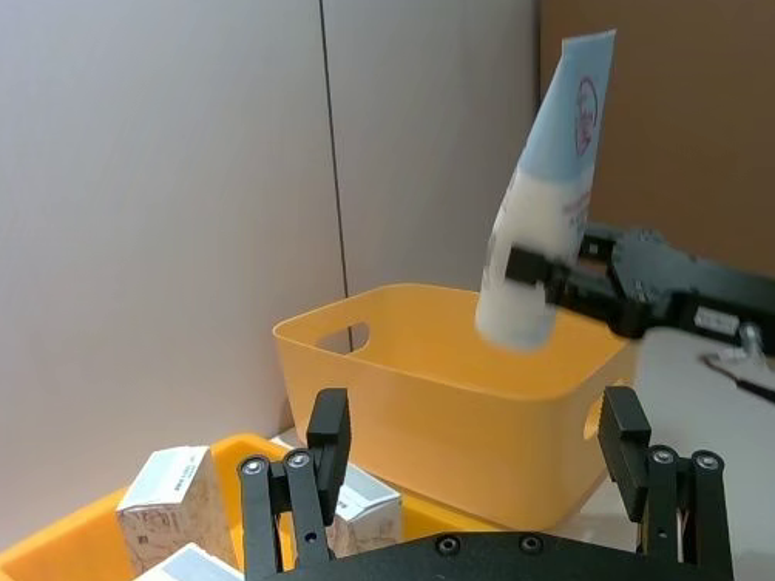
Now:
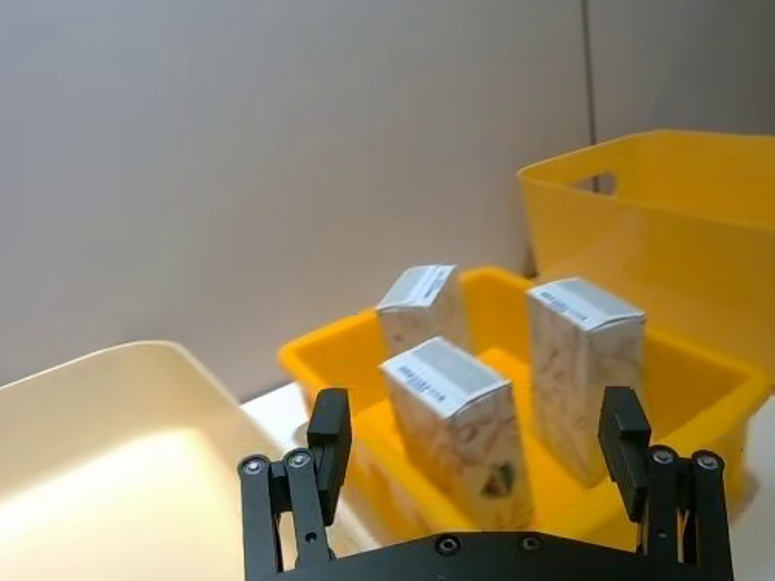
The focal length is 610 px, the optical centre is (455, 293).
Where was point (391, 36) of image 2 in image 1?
[137, 199]
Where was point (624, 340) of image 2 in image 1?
[383, 523]
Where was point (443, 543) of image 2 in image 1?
on the gripper
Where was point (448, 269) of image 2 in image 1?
[201, 451]
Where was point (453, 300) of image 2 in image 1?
[205, 484]
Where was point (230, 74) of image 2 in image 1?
out of view
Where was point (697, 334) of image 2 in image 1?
[448, 486]
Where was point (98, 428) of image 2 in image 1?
out of view
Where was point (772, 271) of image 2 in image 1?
[506, 431]
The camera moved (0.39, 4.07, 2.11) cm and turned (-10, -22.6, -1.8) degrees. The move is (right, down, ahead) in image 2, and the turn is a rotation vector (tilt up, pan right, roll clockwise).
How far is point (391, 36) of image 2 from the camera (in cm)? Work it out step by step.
Same point in image 1: (137, 199)
Lens distortion: small
Without the rotation = (137, 199) rotated by (10, 22.6, 1.8) degrees = (400, 96)
Disparity in y = 96 - 36 = 60 px
Pixels from centre = 96 - 293 = -197 px
Depth = (focal length * move down - pixels from centre * move ahead) / disparity = (610 * 4.07 - (-197) * 2.11) / 60 = (2482.7 - (-415.67)) / 60 = 2898.37 / 60 = 48.3 cm
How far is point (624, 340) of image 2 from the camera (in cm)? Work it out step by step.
Same point in image 1: (383, 523)
Lens distortion: small
Without the rotation = (383, 523) rotated by (10, 22.6, 1.8) degrees = (621, 413)
Disparity in y = 413 - 340 = 73 px
Pixels from centre = 413 - 293 = 120 px
Depth = (focal length * move down - pixels from centre * move ahead) / disparity = (610 * 4.07 - 120 * 2.11) / 73 = (2482.7 - 253.2) / 73 = 2229.5 / 73 = 30.5 cm
